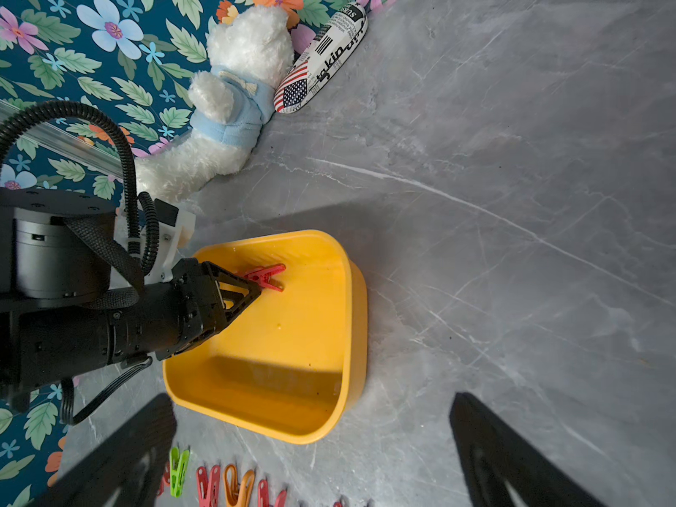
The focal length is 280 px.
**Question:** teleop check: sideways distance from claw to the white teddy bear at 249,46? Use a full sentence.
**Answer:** Taken left-right from the claw, the white teddy bear at 249,46 is located 0.075 m to the left.

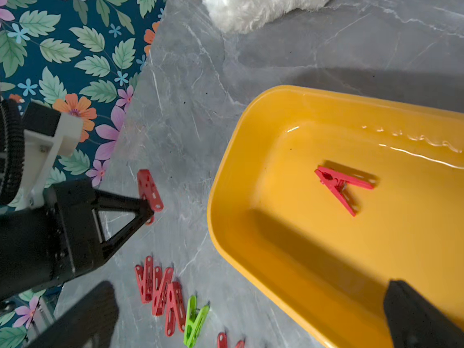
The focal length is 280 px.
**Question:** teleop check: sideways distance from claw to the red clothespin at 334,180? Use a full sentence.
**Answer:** Taken left-right from the claw, the red clothespin at 334,180 is located 0.086 m to the right.

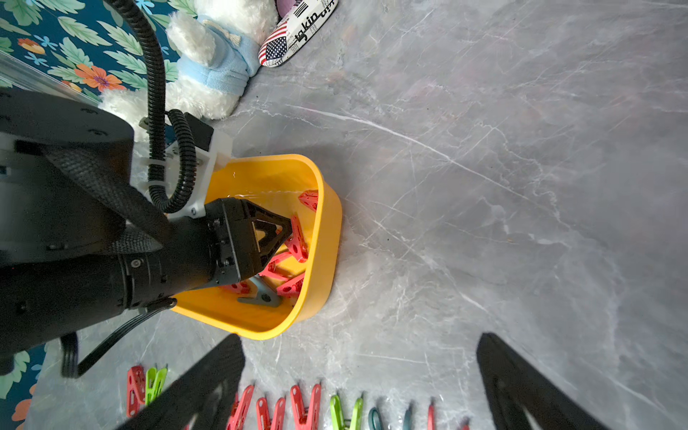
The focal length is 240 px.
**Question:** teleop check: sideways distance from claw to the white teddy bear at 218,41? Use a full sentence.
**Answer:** Taken left-right from the claw, the white teddy bear at 218,41 is located 0.194 m to the left.

